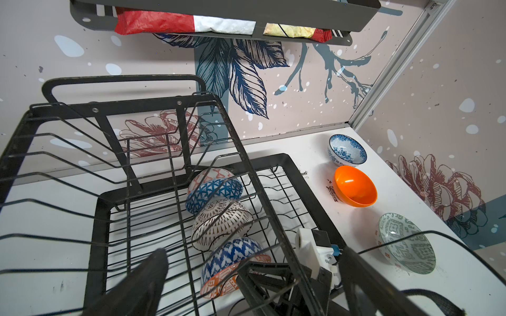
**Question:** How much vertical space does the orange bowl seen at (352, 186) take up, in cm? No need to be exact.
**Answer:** 5 cm.

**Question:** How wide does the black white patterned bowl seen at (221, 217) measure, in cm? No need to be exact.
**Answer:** 6 cm.

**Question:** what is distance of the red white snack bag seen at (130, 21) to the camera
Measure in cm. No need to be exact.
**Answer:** 18 cm.

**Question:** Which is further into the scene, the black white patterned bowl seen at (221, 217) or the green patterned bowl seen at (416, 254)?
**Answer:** The green patterned bowl.

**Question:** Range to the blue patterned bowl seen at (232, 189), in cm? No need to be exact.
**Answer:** 34 cm.

